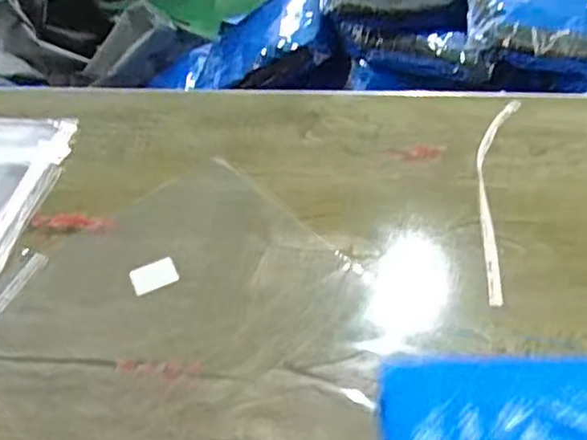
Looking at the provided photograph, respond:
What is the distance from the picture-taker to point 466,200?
61.2 cm

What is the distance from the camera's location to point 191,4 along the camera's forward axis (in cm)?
191.2

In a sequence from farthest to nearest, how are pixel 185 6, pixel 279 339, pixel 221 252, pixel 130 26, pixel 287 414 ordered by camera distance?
pixel 185 6 > pixel 130 26 > pixel 221 252 > pixel 279 339 > pixel 287 414

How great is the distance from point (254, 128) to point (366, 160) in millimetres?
133

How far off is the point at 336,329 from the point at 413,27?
57.1 centimetres

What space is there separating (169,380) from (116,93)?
0.397 metres

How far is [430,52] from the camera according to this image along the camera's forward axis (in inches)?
36.53

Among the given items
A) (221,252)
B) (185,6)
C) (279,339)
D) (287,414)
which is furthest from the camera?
(185,6)

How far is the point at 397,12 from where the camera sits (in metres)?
0.931

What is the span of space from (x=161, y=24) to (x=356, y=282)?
1093 millimetres

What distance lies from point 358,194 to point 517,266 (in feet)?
0.542

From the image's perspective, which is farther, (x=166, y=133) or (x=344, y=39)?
(x=344, y=39)

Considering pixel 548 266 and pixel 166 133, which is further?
pixel 166 133

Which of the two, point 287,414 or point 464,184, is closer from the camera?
point 287,414

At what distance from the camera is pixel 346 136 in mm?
697

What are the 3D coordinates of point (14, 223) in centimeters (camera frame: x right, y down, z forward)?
(-27.9, 0.4, 63.1)

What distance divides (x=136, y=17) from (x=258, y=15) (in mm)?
325

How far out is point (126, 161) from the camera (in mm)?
689

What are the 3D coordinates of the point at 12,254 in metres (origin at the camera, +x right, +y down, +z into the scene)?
(-0.270, 0.033, 0.606)

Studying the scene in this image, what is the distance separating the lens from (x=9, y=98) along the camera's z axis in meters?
0.774

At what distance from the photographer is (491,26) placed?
0.820 m

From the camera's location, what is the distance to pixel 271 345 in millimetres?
515

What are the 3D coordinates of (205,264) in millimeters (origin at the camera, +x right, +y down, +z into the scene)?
(-80, 41, 581)
